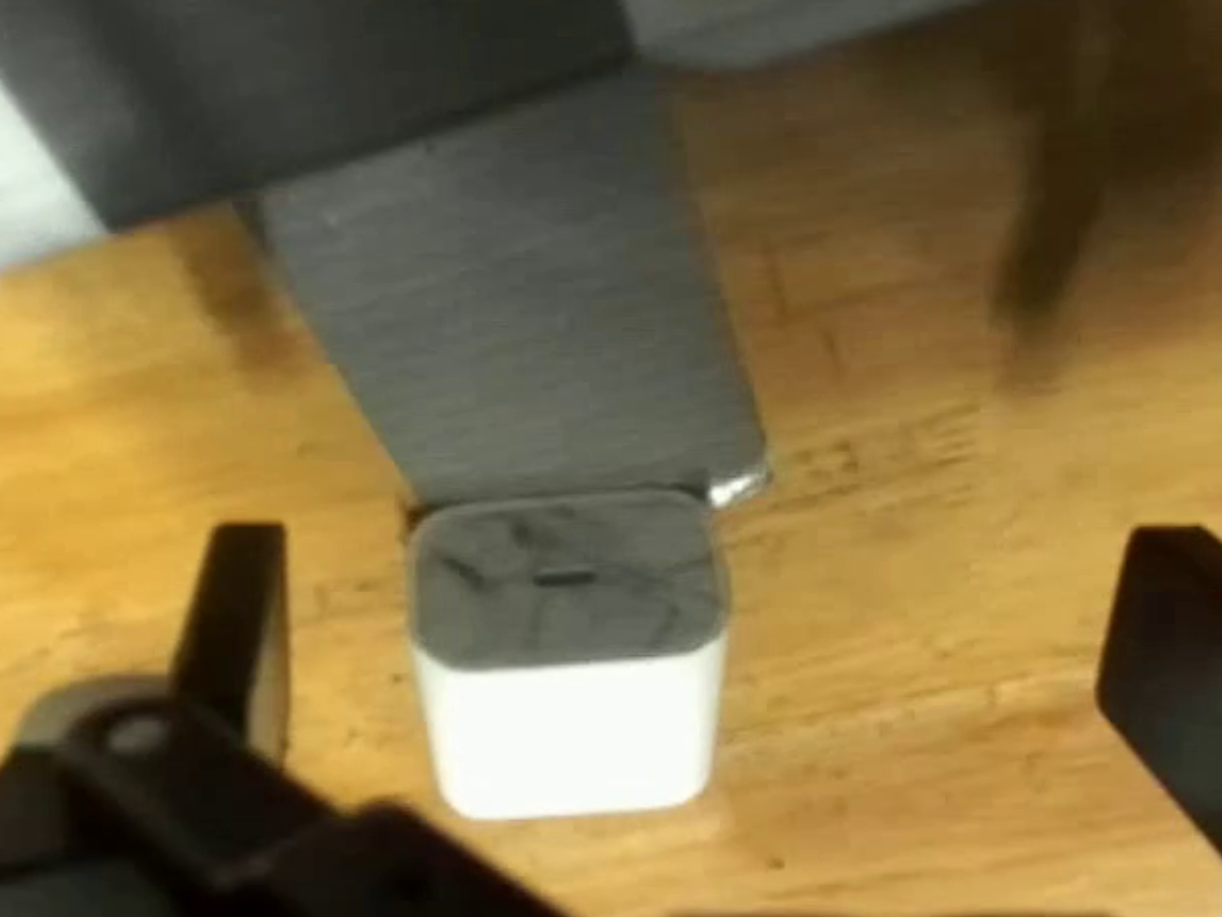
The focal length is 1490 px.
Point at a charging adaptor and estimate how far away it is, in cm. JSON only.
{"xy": [570, 671], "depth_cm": 19.0}
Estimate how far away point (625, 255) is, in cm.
17.1
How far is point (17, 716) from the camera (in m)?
0.248
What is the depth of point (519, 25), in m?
0.116
